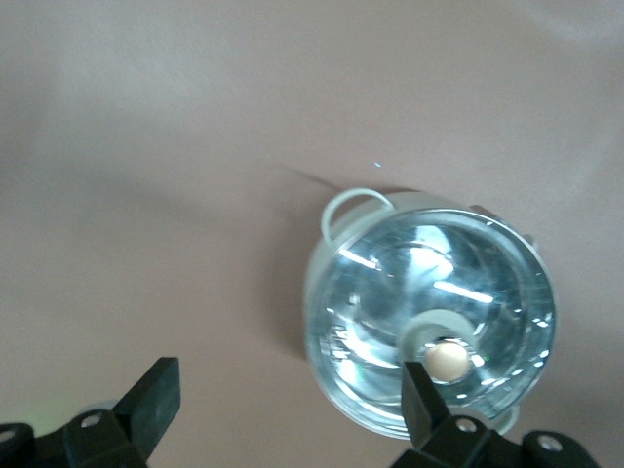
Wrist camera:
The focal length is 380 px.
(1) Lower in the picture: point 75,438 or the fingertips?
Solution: In the picture, point 75,438 appears lower than the fingertips.
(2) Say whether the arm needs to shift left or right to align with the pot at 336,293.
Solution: Right.
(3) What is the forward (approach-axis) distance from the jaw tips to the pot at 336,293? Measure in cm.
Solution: Looks like 21.4 cm.
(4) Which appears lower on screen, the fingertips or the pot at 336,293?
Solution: In the picture, the fingertips appear lower than the pot at 336,293.
